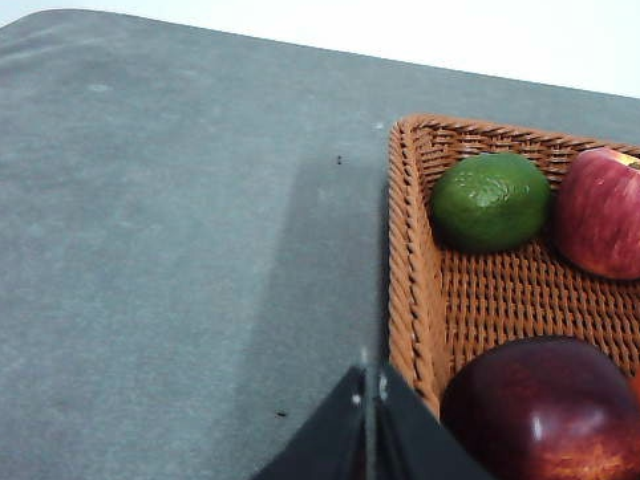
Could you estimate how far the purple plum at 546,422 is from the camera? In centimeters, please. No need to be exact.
The purple plum at 546,422 sits about 18 centimeters away.
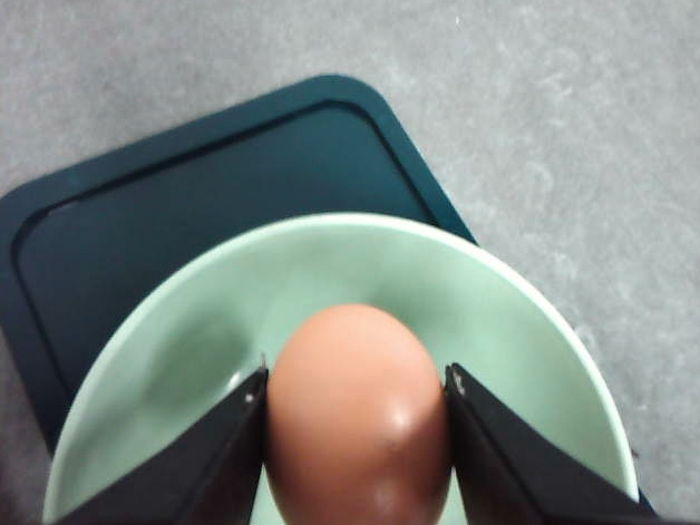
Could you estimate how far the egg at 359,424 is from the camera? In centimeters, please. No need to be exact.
The egg at 359,424 sits about 10 centimeters away.
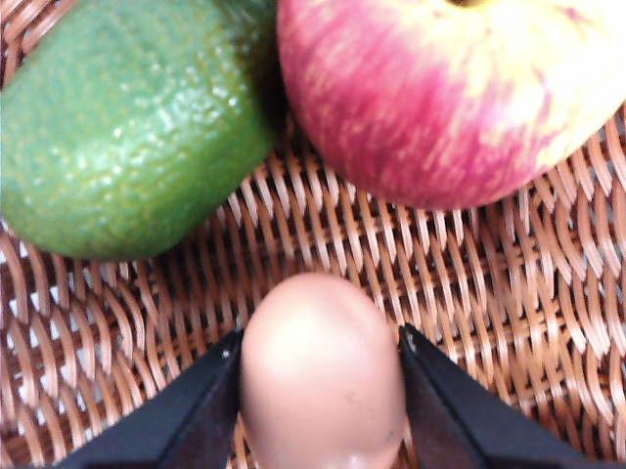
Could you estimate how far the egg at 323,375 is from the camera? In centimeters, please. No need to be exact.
The egg at 323,375 sits about 10 centimeters away.
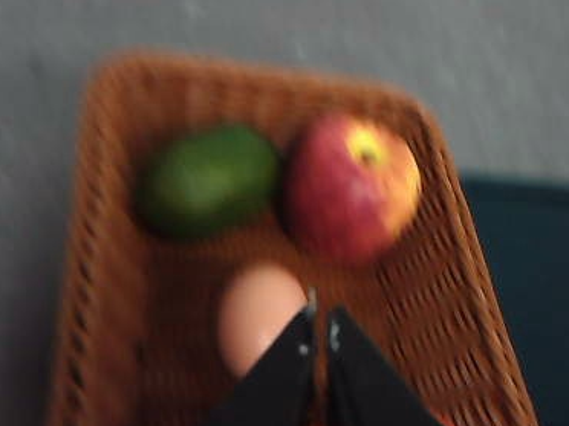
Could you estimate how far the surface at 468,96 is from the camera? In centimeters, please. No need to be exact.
The surface at 468,96 sits about 53 centimeters away.
